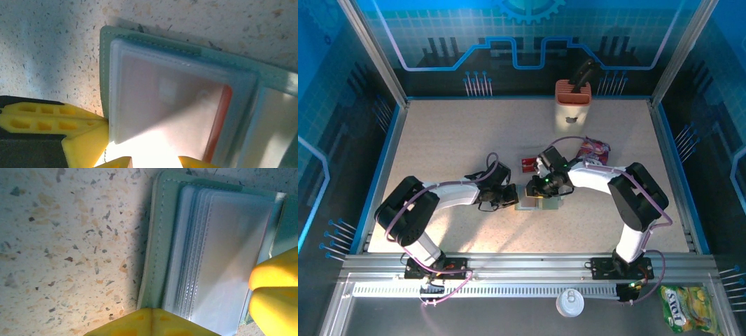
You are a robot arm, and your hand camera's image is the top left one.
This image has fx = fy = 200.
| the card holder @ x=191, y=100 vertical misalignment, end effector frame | up: 0.030 metres |
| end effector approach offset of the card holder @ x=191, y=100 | 0.009 metres |
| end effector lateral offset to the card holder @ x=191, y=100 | right: 0.016 metres |
